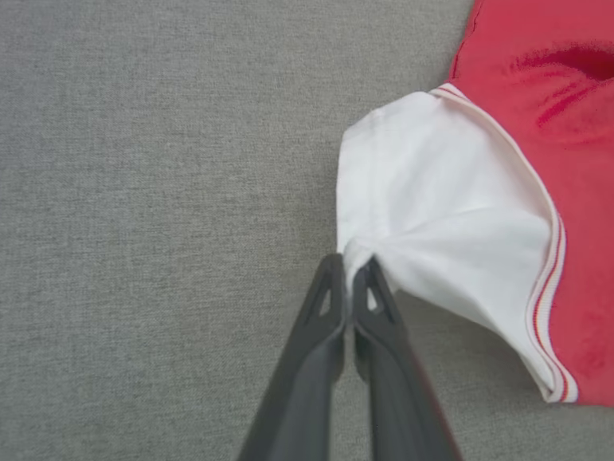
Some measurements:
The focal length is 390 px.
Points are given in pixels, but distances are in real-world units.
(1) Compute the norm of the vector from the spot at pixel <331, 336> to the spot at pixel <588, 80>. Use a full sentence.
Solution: The spot at pixel <588, 80> lies at a distance from the spot at pixel <331, 336> of about 29.2 cm.
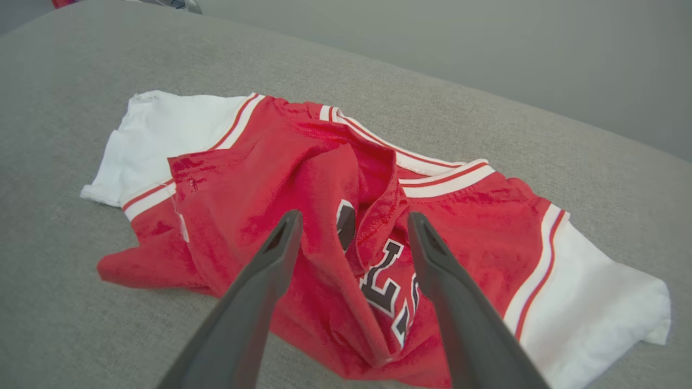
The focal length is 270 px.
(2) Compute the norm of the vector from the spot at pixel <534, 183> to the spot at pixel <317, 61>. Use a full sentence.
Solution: The spot at pixel <317, 61> lies at a distance from the spot at pixel <534, 183> of about 27.8 cm.
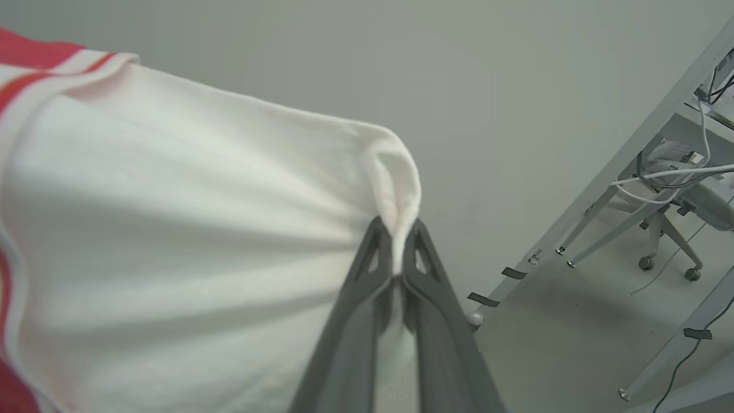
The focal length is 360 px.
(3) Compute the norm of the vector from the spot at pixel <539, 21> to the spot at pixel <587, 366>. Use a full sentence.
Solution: The spot at pixel <587, 366> lies at a distance from the spot at pixel <539, 21> of about 112.4 cm.
